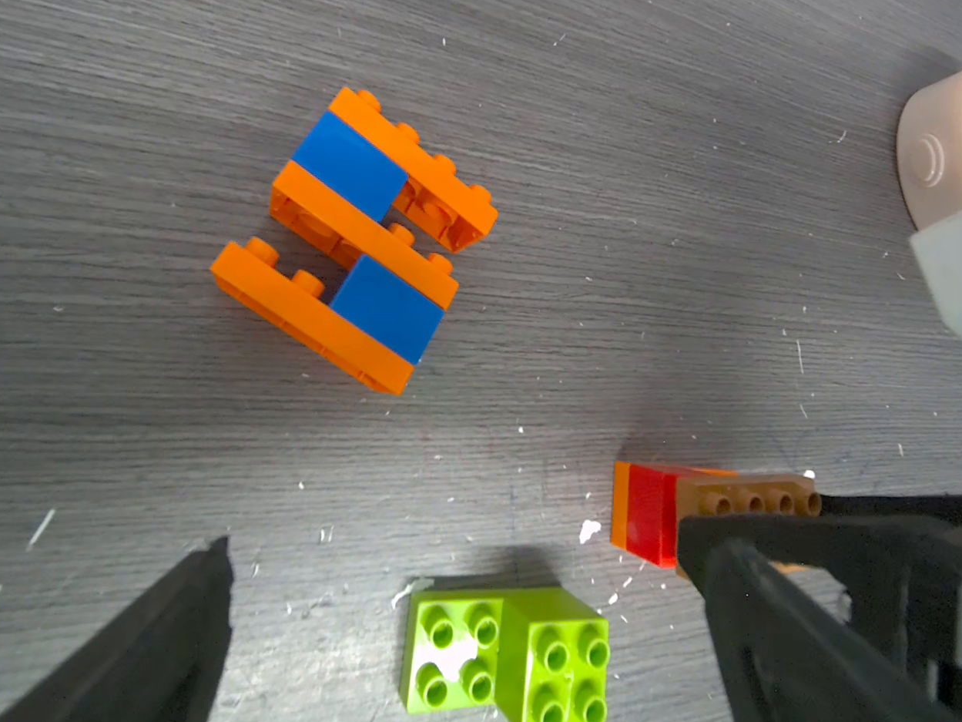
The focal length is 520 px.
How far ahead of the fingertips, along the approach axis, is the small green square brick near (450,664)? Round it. 4 cm
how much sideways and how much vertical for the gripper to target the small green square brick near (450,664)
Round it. left 0 cm; down 10 cm
